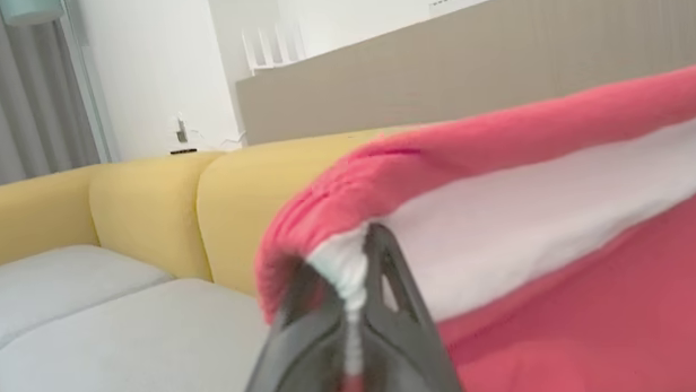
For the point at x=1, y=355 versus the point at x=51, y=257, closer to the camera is the point at x=1, y=355.
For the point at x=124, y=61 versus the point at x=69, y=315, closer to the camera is the point at x=69, y=315.
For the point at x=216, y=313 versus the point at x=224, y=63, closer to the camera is the point at x=216, y=313.
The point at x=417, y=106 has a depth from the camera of 1.26 m.
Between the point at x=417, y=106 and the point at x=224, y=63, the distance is 0.88 m.
